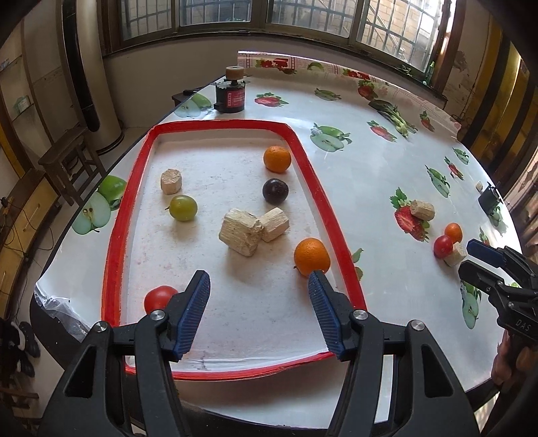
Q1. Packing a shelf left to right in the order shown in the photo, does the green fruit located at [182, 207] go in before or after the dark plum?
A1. before

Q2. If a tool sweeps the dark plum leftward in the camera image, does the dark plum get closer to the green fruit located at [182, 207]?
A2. yes

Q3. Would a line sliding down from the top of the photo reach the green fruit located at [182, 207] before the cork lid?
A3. no

